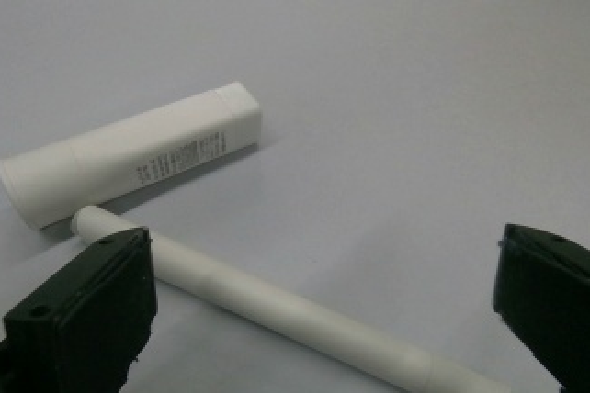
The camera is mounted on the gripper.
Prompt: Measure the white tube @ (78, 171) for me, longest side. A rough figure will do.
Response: About 9 cm.

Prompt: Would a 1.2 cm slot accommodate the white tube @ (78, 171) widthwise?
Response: Nope.

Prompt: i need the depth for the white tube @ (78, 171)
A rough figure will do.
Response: About 13 cm.

